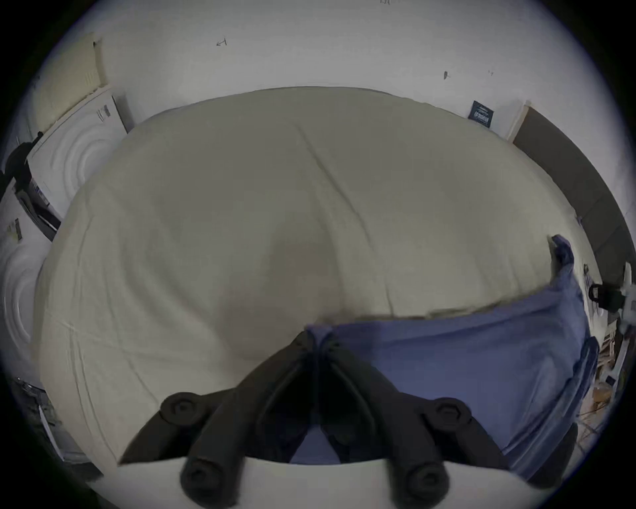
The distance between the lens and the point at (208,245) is 0.15m.
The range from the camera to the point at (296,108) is 0.34m.
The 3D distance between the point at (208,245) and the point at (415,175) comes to 0.25m.
